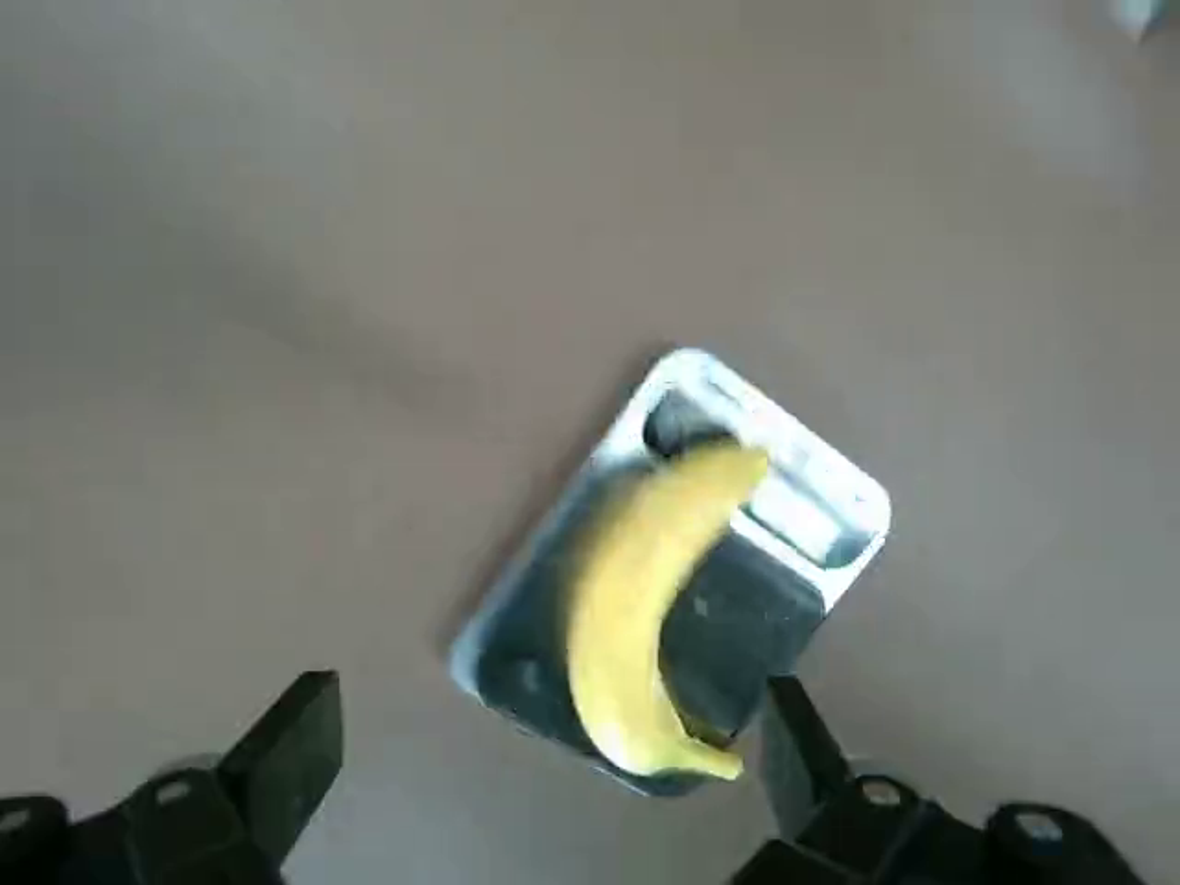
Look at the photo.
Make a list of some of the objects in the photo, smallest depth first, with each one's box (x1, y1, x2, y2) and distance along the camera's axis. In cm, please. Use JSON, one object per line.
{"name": "yellow banana", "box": [566, 442, 769, 780], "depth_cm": 32.9}
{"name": "silver metal tray", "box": [450, 348, 891, 795], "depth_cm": 36.4}

